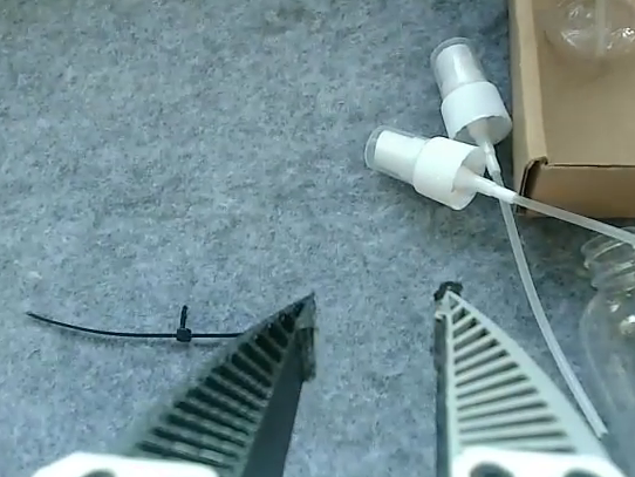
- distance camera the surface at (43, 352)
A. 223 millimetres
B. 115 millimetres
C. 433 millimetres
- A
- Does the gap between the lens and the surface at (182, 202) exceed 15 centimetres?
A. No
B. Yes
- B
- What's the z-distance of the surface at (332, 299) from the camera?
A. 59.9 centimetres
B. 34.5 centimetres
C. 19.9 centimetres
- C
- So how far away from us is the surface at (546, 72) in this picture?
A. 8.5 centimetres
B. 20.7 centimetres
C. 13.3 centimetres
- B
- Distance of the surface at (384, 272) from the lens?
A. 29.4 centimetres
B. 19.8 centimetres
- B
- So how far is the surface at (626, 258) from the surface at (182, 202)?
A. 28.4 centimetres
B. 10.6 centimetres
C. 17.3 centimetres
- C
